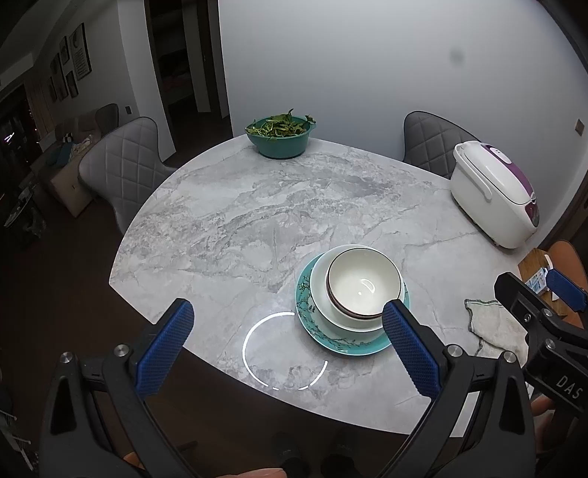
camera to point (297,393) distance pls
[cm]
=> Close to 27.2 centimeters.
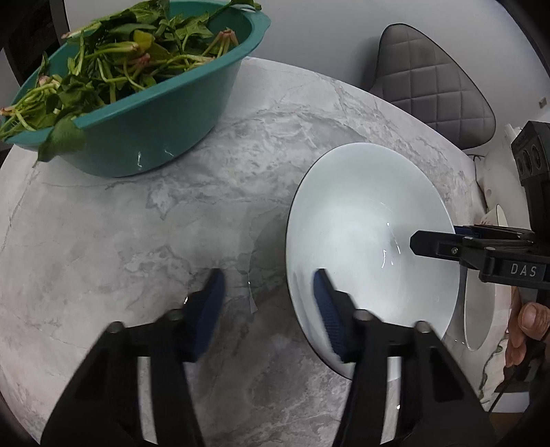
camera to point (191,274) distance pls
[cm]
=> Close to 14.6 centimeters.
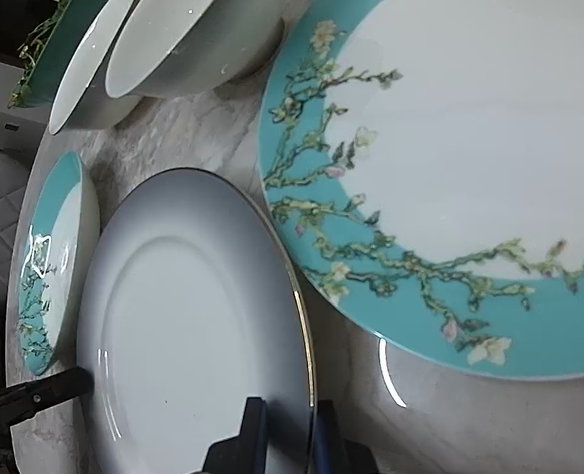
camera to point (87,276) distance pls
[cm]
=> Close to 25.2 centimeters.
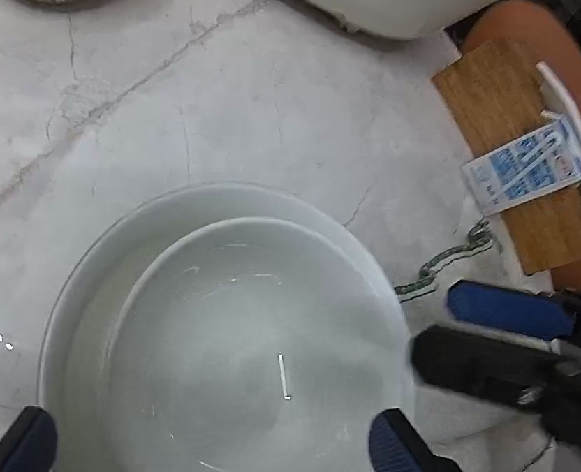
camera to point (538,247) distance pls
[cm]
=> Close to 43.4 centimeters.
